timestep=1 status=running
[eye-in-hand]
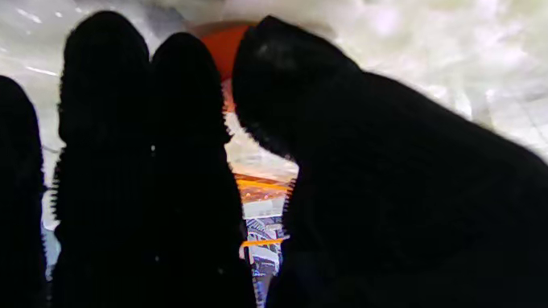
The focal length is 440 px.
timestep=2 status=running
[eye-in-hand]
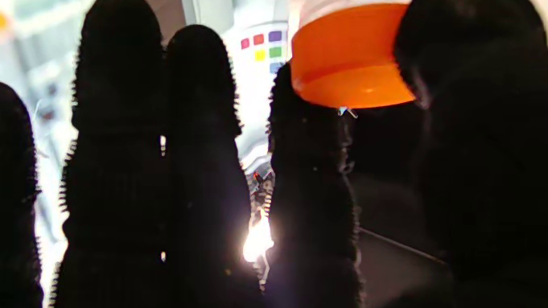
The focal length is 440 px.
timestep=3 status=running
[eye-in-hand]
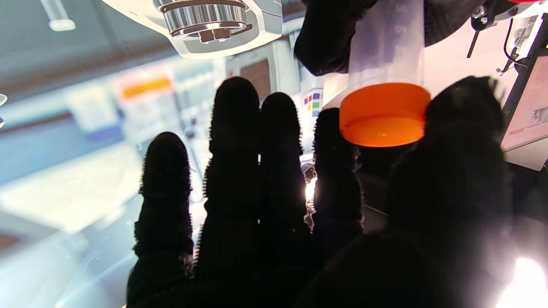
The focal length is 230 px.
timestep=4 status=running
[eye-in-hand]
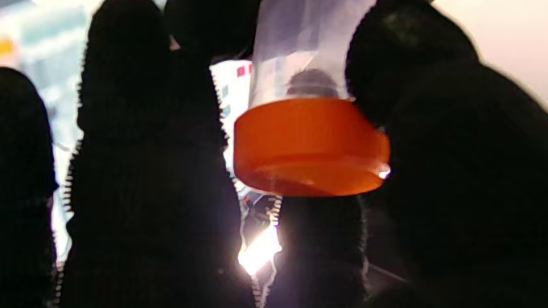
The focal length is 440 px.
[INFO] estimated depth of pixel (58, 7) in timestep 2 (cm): 64.3
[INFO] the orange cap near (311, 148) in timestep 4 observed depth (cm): 10.0
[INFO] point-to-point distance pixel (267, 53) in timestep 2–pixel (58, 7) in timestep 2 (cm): 83.9
